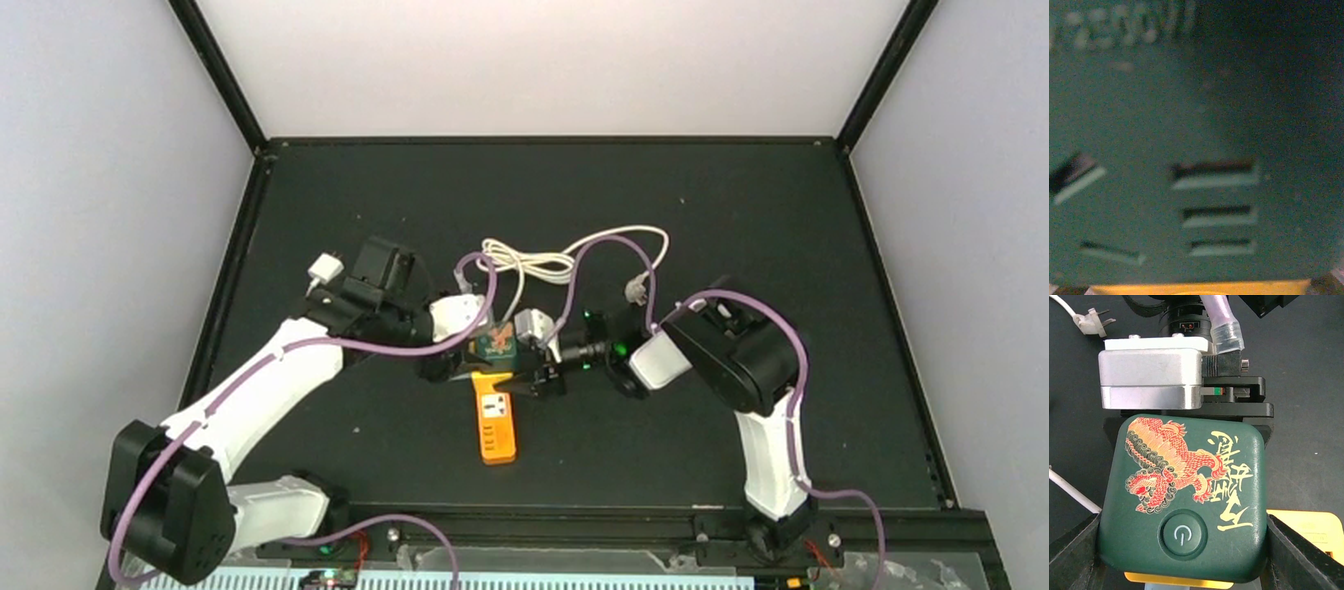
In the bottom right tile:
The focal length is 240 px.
Query: Along the viewing direction, how far away is the socket located at column 1309, row 532? I need it in metres. Reply in plain English.
Result: It's 0.201 m away.
Query: Range to the white plug located at column 1094, row 321? I need it in metres. Reply in plain English.
Result: It's about 0.287 m away.
Query: How far off is the white plug located at column 1094, row 321 from the surface at column 1110, row 505? I need it in metres. Reply in plain English.
Result: It's about 0.284 m.
Query: Depth of the surface at column 1061, row 365 from the viewer? I need it in metres. Reply in plain English.
Result: Close to 0.298 m.
Query: Estimate the camera's range to the surface at column 1110, row 505. I need it in metres. Reply in plain English.
Result: 0.081 m or so.
